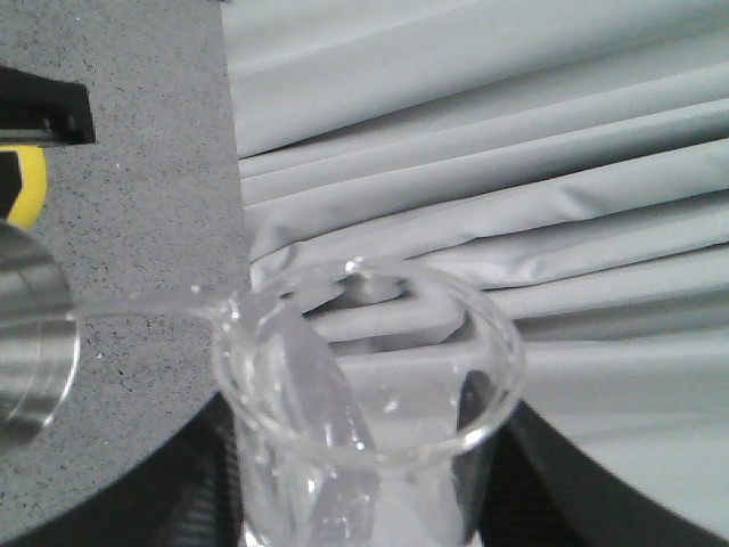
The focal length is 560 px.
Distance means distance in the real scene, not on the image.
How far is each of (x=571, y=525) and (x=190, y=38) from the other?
0.608 meters

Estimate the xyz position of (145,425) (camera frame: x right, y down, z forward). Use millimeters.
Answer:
(-171, 125, 430)

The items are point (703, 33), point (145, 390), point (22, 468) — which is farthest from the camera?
point (703, 33)

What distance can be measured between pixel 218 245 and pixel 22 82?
423mm

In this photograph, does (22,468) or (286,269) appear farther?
(286,269)

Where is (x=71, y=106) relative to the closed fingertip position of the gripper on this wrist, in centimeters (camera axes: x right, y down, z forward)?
(-9.1, -7.9, 5.4)

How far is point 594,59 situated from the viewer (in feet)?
1.813

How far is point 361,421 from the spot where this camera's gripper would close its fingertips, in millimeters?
12

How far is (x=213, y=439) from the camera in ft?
0.283

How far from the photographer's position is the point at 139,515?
0.220ft

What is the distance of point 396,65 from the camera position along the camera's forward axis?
1.921 feet

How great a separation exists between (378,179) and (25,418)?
1.560 ft

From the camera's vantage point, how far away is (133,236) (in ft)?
1.467

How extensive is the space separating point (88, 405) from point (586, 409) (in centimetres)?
43.8

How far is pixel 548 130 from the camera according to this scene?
532mm

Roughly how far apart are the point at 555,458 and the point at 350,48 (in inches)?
22.95

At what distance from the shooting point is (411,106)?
60.1 centimetres

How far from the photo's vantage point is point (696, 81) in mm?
500

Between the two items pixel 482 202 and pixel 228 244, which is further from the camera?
pixel 228 244

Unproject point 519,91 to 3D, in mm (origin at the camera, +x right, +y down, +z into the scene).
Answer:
(155, -174, 574)

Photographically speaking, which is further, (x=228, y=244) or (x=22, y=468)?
(x=228, y=244)

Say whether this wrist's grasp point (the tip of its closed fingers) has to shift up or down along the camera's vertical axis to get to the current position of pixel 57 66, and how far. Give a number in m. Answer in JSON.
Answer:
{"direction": "up", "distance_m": 0.169}

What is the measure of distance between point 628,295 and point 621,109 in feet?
0.557

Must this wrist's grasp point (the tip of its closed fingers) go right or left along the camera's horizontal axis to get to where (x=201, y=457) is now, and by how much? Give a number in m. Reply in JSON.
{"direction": "left", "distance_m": 0.025}

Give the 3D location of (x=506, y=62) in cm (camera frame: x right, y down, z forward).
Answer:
(13.8, -20.0, 56.2)

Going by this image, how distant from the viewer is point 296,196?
0.604m

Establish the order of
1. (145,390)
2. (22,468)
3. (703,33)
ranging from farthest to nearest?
1. (703,33)
2. (145,390)
3. (22,468)
